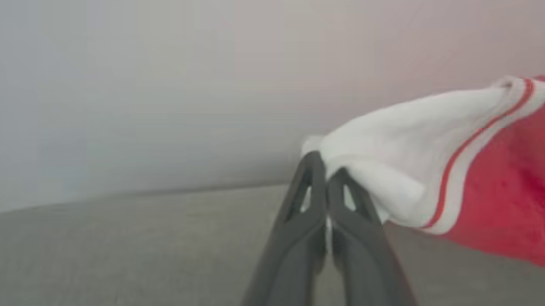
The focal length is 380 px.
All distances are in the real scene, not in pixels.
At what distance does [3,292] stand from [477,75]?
1.352 ft

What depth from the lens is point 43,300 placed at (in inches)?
10.79

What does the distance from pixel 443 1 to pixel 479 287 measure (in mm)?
212

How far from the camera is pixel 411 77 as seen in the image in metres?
0.350

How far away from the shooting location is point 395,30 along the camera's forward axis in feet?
1.011

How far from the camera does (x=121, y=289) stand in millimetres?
267

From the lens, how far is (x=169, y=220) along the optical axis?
0.974 feet

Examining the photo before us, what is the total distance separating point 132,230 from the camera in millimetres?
296

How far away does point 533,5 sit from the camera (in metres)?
0.266

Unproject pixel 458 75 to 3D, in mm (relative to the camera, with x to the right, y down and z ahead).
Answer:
(180, -74, 340)

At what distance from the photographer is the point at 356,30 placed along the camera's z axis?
1.030 ft

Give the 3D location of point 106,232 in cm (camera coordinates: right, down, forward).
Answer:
(-11.7, 5.5, 29.9)

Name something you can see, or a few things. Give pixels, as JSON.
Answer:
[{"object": "garment", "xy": [533, 179]}]
